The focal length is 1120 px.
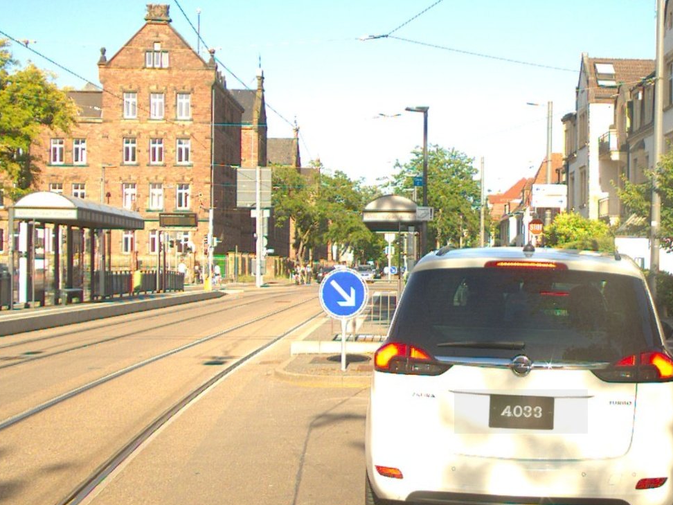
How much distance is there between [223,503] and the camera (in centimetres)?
740

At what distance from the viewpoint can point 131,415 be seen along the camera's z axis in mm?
11826

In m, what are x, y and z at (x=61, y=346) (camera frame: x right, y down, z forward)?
(-5.22, 1.71, 22.20)

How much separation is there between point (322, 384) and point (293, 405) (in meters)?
2.10

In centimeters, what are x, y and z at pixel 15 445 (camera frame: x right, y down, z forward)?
(-272, 157, 997)

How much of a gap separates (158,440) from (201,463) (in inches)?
50.6

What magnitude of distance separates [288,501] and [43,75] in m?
53.9

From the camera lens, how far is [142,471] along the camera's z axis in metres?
8.64

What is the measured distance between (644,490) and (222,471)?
387 cm

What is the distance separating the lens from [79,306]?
34.6 metres

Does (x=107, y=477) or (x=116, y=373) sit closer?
(x=107, y=477)

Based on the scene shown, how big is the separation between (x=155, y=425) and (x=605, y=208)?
57428mm

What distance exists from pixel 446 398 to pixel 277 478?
2.65 m

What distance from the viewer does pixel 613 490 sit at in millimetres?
5585

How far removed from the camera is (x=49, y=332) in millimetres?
26751

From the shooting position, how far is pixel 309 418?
1141 centimetres

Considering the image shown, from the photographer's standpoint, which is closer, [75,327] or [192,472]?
[192,472]

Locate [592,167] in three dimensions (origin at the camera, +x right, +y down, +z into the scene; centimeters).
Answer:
(1526, -485, 6574)

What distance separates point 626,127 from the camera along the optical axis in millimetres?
62548

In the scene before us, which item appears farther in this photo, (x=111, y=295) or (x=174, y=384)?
(x=111, y=295)

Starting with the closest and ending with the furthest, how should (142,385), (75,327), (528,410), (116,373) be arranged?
(528,410)
(142,385)
(116,373)
(75,327)

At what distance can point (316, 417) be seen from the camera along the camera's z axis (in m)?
11.4

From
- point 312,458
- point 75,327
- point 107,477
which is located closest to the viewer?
point 107,477
